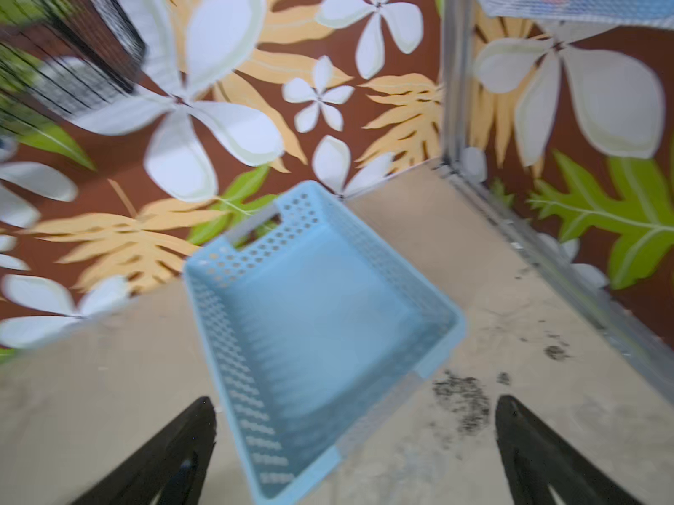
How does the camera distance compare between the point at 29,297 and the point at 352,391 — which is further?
the point at 29,297

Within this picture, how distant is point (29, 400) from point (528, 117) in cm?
77.4

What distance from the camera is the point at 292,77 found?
1.253ft

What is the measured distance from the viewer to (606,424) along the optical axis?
23.8cm

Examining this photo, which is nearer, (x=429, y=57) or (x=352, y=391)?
(x=352, y=391)

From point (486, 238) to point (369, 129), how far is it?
244 millimetres

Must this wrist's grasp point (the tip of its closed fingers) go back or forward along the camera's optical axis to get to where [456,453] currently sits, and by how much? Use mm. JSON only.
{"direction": "forward", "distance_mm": 161}

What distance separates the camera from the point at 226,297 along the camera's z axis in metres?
0.43

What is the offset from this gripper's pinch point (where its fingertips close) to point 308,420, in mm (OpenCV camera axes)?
(-35, 116, 209)

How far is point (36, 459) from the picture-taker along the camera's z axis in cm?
36.9

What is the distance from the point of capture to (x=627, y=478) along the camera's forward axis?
216 mm

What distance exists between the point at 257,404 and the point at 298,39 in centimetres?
40.4

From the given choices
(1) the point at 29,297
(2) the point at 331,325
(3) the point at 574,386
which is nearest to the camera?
(3) the point at 574,386

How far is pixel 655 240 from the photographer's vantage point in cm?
25.9

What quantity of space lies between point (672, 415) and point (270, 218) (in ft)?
1.53

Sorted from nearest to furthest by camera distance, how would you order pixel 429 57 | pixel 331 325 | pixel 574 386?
pixel 574 386 → pixel 331 325 → pixel 429 57

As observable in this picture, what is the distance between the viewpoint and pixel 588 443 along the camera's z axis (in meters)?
0.23

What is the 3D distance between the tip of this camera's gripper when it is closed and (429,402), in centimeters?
23.0

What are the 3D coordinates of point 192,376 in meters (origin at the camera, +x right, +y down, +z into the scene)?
(-0.185, 0.149, 0.377)

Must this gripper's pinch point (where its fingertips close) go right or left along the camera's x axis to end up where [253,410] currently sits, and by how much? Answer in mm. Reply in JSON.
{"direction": "left", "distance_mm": 89}

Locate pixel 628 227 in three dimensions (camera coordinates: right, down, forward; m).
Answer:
(0.306, -0.025, 0.279)

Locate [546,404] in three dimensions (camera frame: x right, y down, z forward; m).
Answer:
(0.198, 0.134, 0.258)

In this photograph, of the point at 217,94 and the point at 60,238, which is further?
the point at 60,238

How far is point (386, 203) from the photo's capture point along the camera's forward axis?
1.546 ft

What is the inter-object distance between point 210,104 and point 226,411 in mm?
337

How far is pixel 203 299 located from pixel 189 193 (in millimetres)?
168

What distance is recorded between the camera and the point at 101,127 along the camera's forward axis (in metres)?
0.36
